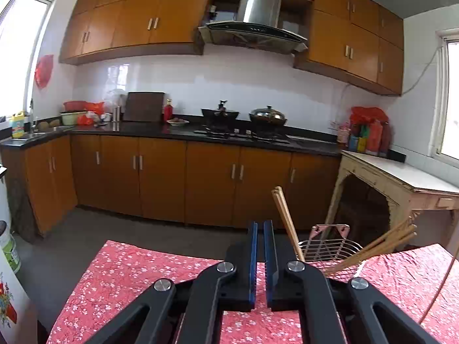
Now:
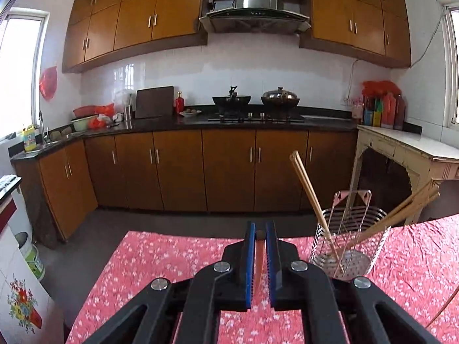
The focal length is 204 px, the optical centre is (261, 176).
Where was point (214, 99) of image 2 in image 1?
[203, 111]
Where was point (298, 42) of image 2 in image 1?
[292, 62]
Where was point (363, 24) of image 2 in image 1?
[358, 50]
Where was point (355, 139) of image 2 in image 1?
[338, 165]
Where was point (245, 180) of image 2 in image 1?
[225, 196]
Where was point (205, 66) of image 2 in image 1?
[198, 76]
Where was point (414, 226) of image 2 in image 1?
[389, 256]
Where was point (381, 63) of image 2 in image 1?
[372, 90]
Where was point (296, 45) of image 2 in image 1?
[290, 65]
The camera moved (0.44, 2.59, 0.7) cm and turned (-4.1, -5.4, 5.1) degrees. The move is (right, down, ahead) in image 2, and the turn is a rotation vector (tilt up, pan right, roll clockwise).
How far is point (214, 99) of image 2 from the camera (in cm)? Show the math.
Same point in image 1: (203, 111)
Lens distortion: too large to triangulate
Estimated depth: about 146.3 cm
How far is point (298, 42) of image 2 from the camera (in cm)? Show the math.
Same point in image 1: (292, 62)
Lens distortion: too large to triangulate
Estimated depth: about 161.2 cm
